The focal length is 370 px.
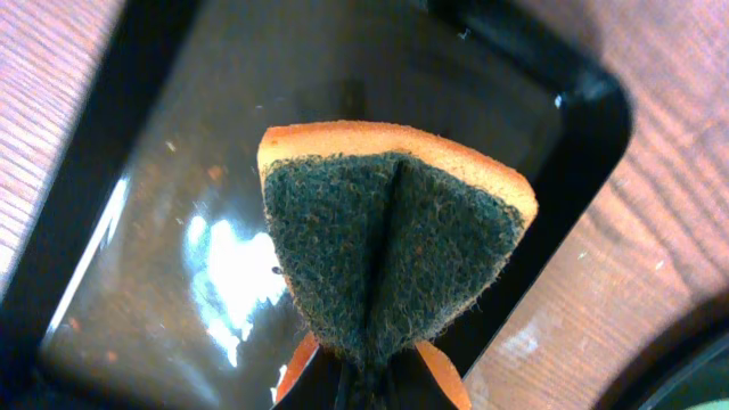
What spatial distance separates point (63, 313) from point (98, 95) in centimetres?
12.2

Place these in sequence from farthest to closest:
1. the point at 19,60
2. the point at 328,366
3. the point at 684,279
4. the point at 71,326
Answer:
the point at 684,279
the point at 71,326
the point at 19,60
the point at 328,366

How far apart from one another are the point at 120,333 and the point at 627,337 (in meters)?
0.29

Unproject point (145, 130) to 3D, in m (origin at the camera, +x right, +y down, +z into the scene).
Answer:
(-0.101, -0.034, 0.166)

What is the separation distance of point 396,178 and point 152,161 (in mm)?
145

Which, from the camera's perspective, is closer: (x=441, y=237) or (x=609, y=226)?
(x=441, y=237)

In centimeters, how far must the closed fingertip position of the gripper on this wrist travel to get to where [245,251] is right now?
11.0

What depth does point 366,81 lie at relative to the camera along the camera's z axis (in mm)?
171

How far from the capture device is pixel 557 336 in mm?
220

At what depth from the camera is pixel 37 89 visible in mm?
163

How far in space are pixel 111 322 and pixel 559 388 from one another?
26.2 centimetres

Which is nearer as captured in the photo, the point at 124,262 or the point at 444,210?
the point at 444,210

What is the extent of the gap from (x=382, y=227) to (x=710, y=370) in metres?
0.28

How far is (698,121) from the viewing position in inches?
7.67

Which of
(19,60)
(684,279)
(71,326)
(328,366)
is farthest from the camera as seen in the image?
(684,279)

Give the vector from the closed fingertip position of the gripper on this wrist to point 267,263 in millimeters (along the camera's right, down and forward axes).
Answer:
(-50, -4, 94)

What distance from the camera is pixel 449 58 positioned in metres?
0.17

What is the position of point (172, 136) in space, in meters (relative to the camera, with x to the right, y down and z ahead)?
(-0.090, -0.032, 0.169)

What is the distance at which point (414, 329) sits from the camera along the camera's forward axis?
0.07 meters

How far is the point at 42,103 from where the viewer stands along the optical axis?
0.16m

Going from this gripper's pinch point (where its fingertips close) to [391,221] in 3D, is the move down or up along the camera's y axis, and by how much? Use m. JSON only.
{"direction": "up", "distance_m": 0.031}

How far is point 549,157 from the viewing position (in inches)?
7.29

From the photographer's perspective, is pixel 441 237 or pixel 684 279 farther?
pixel 684 279

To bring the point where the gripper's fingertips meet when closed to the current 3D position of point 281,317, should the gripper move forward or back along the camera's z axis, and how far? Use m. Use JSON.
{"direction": "forward", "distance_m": 0.102}

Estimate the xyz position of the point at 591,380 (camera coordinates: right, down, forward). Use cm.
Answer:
(14.1, 11.1, 23.1)

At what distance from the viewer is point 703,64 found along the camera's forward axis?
0.19 metres
